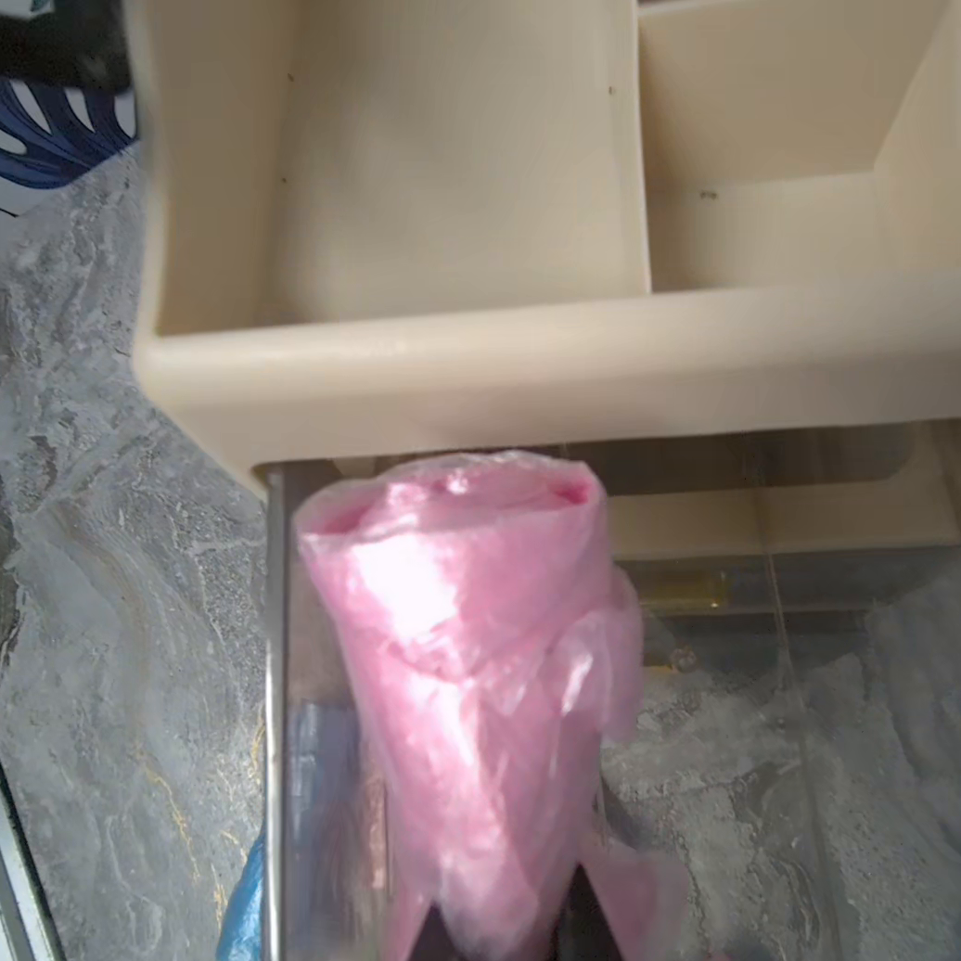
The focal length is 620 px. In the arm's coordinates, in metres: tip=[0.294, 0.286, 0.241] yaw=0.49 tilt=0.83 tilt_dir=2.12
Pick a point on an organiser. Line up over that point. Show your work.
Organiser: pixel (620, 365)
Going straight down, the gripper lands at: (523, 900)
Offset right in the picture ≈ 0.017 m
Offset up in the picture ≈ 0.077 m
Picture right, in the arm's axes = (cos(yaw), sin(yaw)) = (cos(0.49), sin(0.49)) = (0.882, 0.471)
Picture up, in the arm's axes = (-sin(yaw), cos(yaw)) = (-0.471, 0.882)
Move = offset right · picture right + offset up · picture up = 0.017 · (0.882, 0.471) + 0.077 · (-0.471, 0.882) = (-0.021, 0.076) m
New position = tip + move = (0.294, 0.286) + (-0.021, 0.076) = (0.273, 0.362) m
Length of the move = √((-0.021)² + 0.076²) = 0.079 m
Already lined up (within 0.02 m)? 0.079 ≥ 0.02, so no
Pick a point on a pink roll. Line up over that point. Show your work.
Pink roll: pixel (477, 674)
Going straight down, the gripper lands at: (523, 900)
Offset right in the picture ≈ -0.004 m
Offset up in the picture ≈ 0.027 m
Picture right, in the arm's axes = (cos(yaw), sin(yaw)) = (cos(0.49), sin(0.49)) = (0.882, 0.471)
Picture up, in the arm's axes = (-sin(yaw), cos(yaw)) = (-0.471, 0.882)
Move = offset right · picture right + offset up · picture up = -0.004 · (0.882, 0.471) + 0.027 · (-0.471, 0.882) = (-0.016, 0.022) m
New position = tip + move = (0.294, 0.286) + (-0.016, 0.022) = (0.278, 0.308) m
Length of the move = √((-0.016)² + 0.022²) = 0.027 m
Already lined up (within 0.02 m)? 0.027 ≥ 0.02, so no
